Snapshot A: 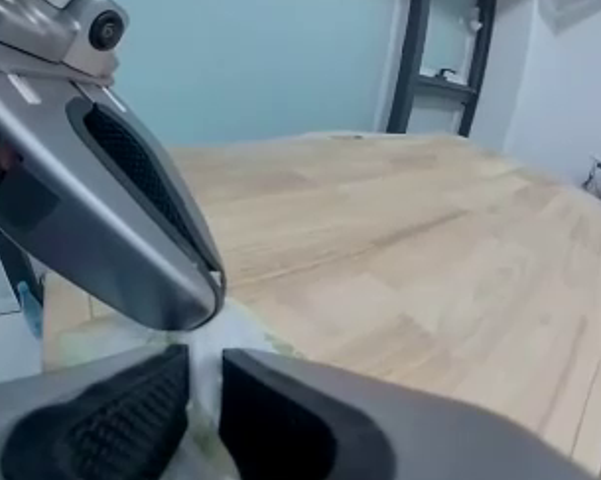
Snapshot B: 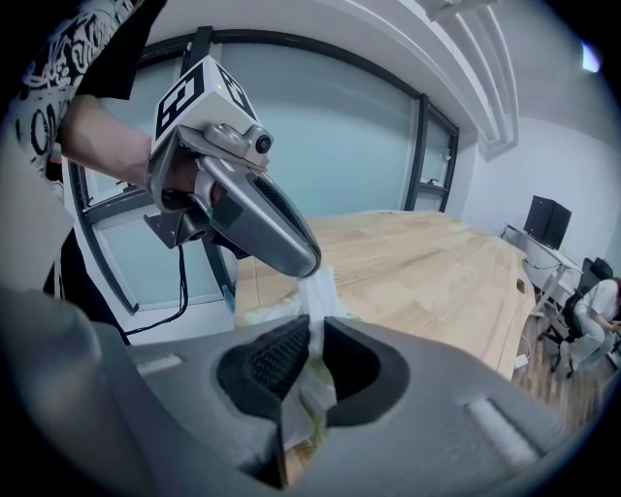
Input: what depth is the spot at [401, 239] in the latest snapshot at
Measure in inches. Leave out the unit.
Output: 17.5
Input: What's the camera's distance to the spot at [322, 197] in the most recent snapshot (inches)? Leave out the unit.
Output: 38.2
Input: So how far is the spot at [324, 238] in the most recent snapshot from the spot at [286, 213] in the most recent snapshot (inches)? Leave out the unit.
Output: 12.1
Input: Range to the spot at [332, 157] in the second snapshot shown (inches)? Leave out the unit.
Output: 34.0
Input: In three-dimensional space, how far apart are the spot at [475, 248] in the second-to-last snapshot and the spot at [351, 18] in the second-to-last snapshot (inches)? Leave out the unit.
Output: 42.7
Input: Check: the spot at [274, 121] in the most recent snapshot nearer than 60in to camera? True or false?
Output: true
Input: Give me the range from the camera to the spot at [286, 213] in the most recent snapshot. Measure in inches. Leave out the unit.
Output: 5.0
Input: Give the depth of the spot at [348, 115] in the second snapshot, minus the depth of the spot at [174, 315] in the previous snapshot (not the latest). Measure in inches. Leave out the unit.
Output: 25.9
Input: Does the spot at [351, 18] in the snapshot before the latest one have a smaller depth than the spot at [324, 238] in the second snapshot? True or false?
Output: false
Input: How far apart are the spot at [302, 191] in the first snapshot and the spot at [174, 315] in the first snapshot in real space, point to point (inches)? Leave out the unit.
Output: 14.4
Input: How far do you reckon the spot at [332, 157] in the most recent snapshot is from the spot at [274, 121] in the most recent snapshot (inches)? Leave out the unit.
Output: 16.3
